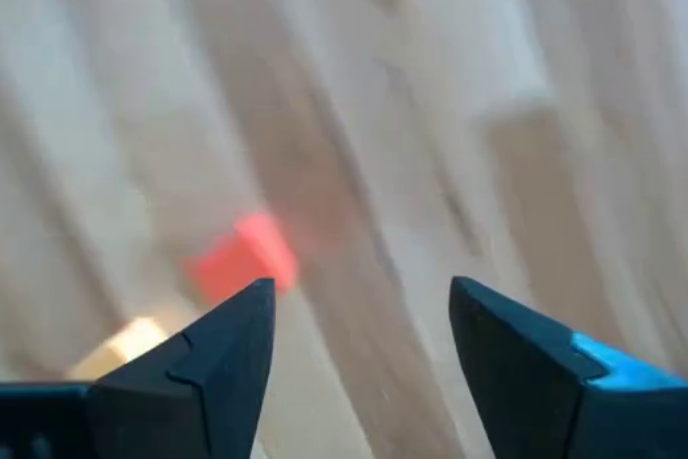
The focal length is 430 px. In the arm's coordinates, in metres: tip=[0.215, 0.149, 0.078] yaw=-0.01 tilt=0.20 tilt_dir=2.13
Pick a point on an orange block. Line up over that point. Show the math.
Orange block: at (252, 255)
Where the gripper would land: (371, 224)
Gap right in the image ≈ -0.056 m
Gap up in the image ≈ -0.015 m
Image right, in the arm's axes = (cos(yaw), sin(yaw)) = (cos(-0.01), sin(-0.01)) = (1.000, -0.010)
Image up, in the arm's axes = (-sin(yaw), cos(yaw)) = (0.010, 1.000)
Move = gap right × image right + gap up × image up = -0.056 × (1.000, -0.010) + (-0.015) × (0.010, 1.000) = (-0.056, -0.014) m
Target = tip + move = (0.215, 0.149) + (-0.056, -0.014) = (0.159, 0.135) m
Distance to move = √((-0.056)² + (-0.014)²) = 0.058 m
Lined up to begin with (within 0.02 m)? 0.058 ≥ 0.02, so no
